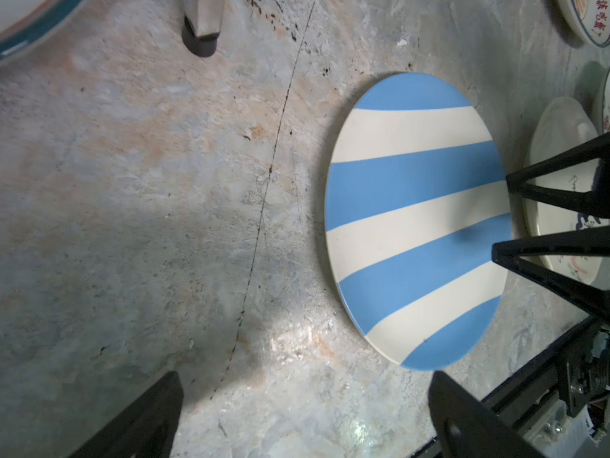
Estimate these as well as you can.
(1) depth from camera for the spot at pixel (214, 147)
Solution: 13.1cm
(2) depth from camera for the spot at pixel (405, 208)
Solution: 18.3cm
(3) depth from camera for the spot at pixel (528, 410)
Solution: 26.2cm
(4) depth from camera for the spot at pixel (31, 107)
Solution: 10.0cm
(5) depth from camera for the spot at pixel (283, 345)
Solution: 14.3cm
